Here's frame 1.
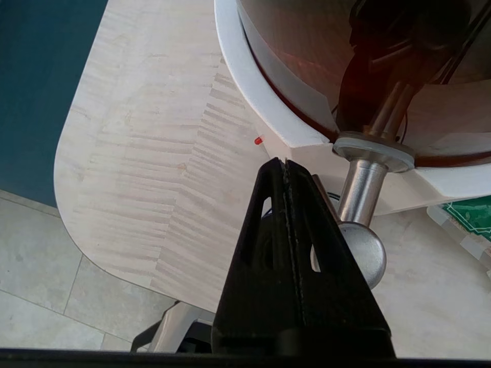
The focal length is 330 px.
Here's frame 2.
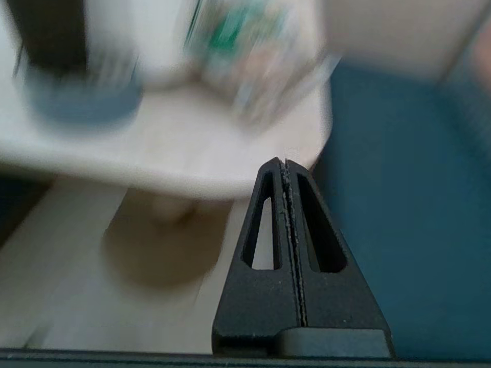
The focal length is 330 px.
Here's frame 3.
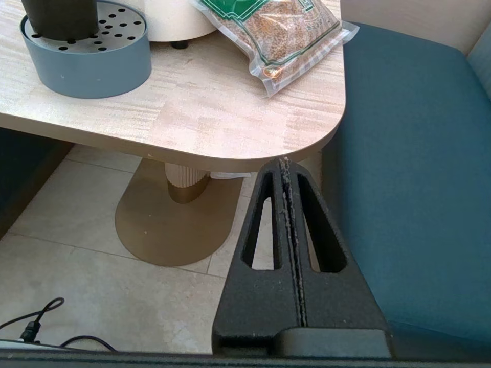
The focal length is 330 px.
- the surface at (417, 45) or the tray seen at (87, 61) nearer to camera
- the tray seen at (87, 61)
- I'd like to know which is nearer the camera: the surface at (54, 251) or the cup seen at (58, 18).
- the cup seen at (58, 18)
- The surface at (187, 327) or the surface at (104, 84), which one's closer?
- the surface at (104, 84)
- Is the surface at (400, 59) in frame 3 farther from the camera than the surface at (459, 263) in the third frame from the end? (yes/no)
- yes
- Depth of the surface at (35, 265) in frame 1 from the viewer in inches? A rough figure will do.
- 53 in
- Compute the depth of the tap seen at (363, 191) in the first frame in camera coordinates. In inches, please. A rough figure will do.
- 5 in
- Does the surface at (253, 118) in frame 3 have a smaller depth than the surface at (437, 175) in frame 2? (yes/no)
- yes
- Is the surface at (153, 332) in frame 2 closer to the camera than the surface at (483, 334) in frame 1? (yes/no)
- no
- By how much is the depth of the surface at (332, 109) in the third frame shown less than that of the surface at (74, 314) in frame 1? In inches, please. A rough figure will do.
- 35 in
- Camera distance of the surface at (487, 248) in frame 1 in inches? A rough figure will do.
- 12 in
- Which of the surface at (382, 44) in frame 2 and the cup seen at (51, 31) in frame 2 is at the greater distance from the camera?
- the surface at (382, 44) in frame 2
